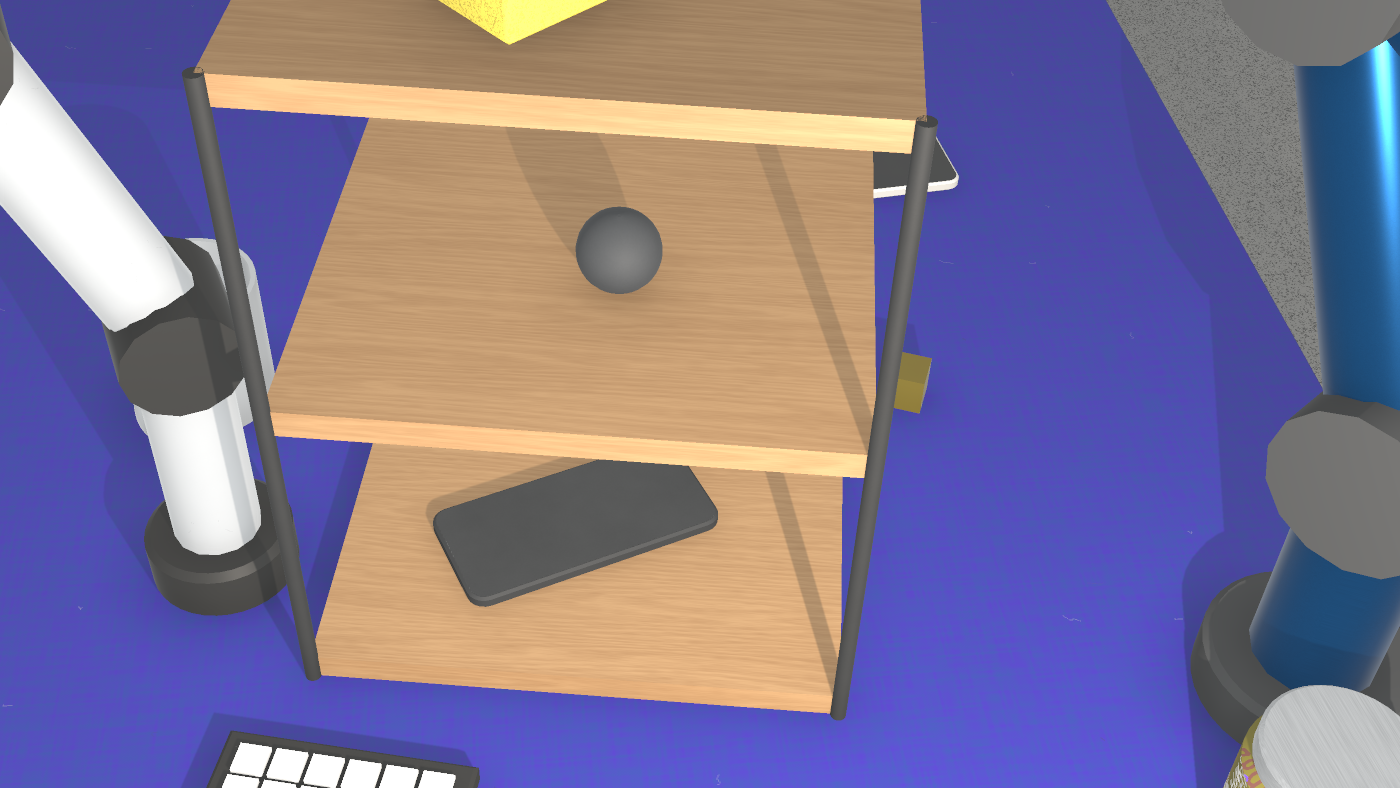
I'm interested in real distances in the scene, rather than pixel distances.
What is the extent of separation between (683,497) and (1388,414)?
39.3cm

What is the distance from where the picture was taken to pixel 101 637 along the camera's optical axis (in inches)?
36.35

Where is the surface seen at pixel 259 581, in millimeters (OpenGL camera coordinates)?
(-241, -102, -927)

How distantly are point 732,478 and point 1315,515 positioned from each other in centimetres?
34.2

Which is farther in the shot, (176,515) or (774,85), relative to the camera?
(176,515)

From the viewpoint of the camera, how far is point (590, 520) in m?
0.97

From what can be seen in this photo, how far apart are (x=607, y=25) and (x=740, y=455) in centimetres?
20.5

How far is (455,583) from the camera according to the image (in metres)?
0.94

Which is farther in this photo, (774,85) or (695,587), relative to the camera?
(695,587)

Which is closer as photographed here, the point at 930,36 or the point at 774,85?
the point at 774,85

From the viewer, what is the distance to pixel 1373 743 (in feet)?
2.57

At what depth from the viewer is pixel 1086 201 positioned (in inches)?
48.89

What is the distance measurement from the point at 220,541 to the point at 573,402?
0.823ft

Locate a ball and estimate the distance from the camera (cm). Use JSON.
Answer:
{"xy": [619, 250], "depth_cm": 81.4}

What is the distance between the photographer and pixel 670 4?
69.9cm

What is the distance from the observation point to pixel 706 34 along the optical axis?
0.68m

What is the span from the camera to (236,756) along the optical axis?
2.792 ft

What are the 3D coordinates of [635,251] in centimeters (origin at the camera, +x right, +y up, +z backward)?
(-3.1, 6.8, -81.6)

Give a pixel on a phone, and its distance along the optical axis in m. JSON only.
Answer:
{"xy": [569, 525], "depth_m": 0.963}
